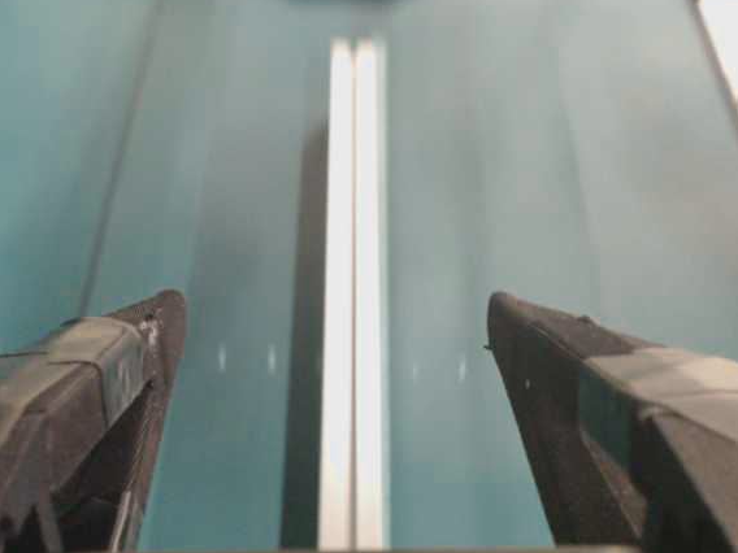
Between the rail at column 352, row 290 and the spot at pixel column 300, row 318, how far is it?
(A) 6 cm
(B) 9 cm
(C) 14 cm
(D) 4 cm
(D) 4 cm

Give me the depth of the rail at column 352, row 290.
(A) 29 cm
(B) 49 cm
(C) 83 cm
(B) 49 cm

Tell me whether the spot at pixel column 554, row 57 is closer to the camera than the spot at pixel column 300, row 318.
(A) Yes
(B) No
(B) No

How far would I have to move to get from the spot at pixel column 554, row 57 to the spot at pixel column 356, row 144 in a straight line?
(A) 20 cm
(B) 11 cm
(C) 6 cm
(D) 4 cm
(A) 20 cm

How far from the spot at pixel column 413, row 107 is the spot at pixel column 360, row 197?
(A) 11 cm
(B) 22 cm
(A) 11 cm

Is the spot at pixel column 645, row 230 more distant from the camera than 30 cm?
(A) Yes
(B) No
(A) Yes

